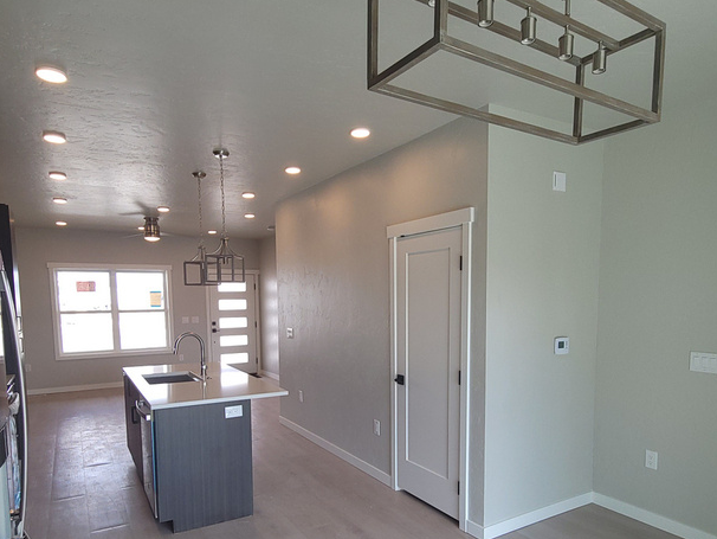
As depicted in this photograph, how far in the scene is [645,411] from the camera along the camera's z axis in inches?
126

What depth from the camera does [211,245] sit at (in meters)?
8.94

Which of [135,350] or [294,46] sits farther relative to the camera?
[135,350]

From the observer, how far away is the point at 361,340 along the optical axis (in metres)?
4.20

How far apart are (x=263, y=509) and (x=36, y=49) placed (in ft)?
9.91

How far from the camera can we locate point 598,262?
3560 mm

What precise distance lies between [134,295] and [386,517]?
6662 mm

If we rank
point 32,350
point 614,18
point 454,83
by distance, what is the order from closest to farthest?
point 614,18
point 454,83
point 32,350

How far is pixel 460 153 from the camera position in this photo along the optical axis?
326 centimetres

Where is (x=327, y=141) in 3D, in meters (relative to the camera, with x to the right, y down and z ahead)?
(-0.23, -0.88, 3.71)

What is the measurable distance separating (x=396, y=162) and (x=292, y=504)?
2706 mm

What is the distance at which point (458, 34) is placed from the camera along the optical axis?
2.36 m

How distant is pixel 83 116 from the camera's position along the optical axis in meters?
3.17

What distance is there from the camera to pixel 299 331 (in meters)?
5.36

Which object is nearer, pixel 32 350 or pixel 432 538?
pixel 432 538

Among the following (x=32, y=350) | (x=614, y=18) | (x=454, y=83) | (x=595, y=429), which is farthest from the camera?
(x=32, y=350)

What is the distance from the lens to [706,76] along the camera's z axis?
109 inches

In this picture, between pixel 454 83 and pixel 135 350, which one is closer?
pixel 454 83

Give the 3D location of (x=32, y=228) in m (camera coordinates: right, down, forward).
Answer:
(-5.02, -0.57, 7.64)

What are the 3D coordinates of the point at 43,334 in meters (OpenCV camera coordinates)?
(-5.00, 1.08, 7.60)

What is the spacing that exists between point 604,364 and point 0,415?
3.52 meters

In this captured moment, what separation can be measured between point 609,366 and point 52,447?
17.5ft

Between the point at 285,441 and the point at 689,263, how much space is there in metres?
3.98
